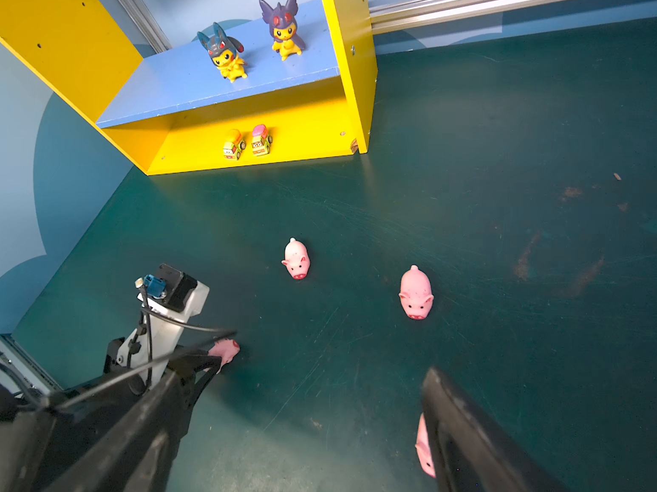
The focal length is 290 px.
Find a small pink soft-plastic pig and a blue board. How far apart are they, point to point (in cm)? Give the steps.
Small pink soft-plastic pig: pixel (415, 287), depth ≈ 30.6 cm
Blue board: pixel (177, 82), depth ≈ 52.1 cm
Gap across the image ≈ 46.0 cm
Depth gap = 52.1 - 30.6 = 21.5 cm
Total distance = sqrt(gap across the image^2 + depth gap^2) = sqrt(46.0^2 + 21.5^2) = 50.8 cm
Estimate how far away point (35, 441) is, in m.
0.160
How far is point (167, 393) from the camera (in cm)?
8.6
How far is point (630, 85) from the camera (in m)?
0.358
